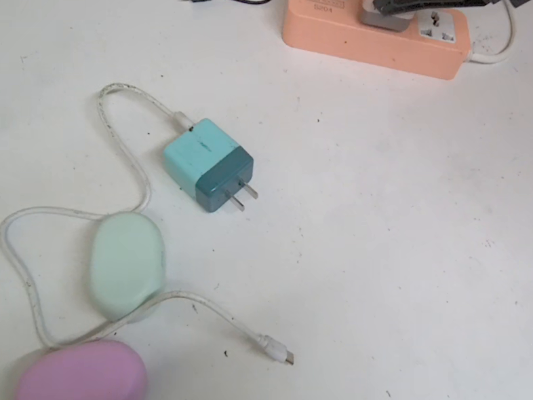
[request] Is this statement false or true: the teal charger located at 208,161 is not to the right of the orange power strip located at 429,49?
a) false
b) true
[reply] b)
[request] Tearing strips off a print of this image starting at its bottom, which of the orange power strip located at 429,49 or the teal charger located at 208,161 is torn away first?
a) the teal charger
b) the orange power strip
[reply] a)
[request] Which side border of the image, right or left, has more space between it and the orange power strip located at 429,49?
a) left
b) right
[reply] a)
